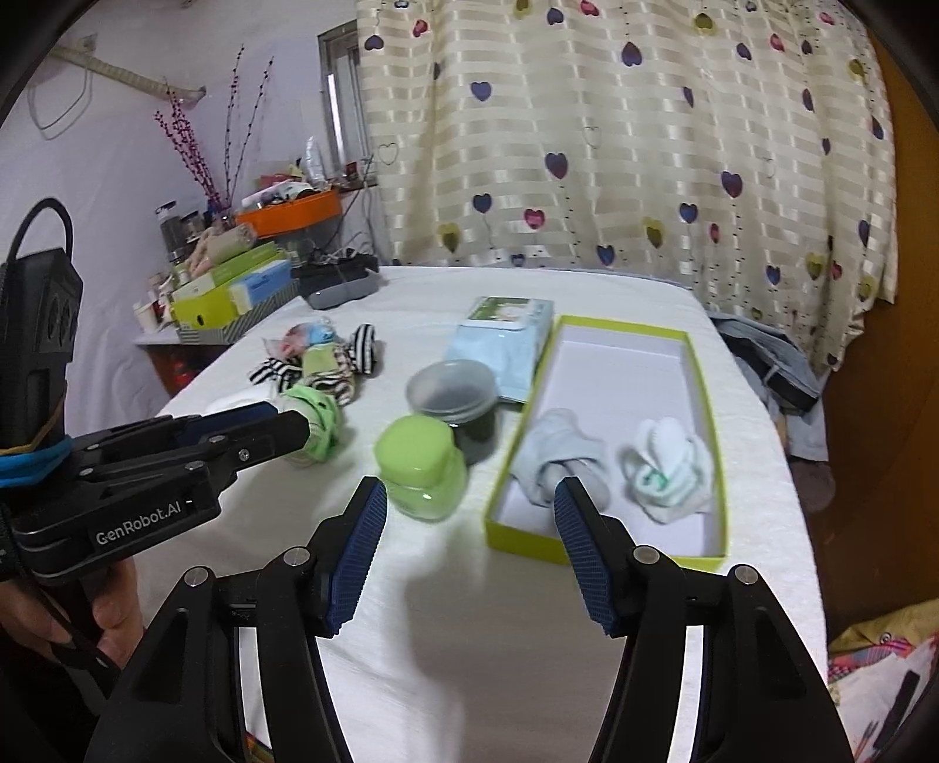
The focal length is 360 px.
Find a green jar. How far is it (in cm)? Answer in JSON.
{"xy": [422, 465], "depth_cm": 21.1}
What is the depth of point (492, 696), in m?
0.141
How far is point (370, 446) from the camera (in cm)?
31.0
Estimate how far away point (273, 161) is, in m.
0.750
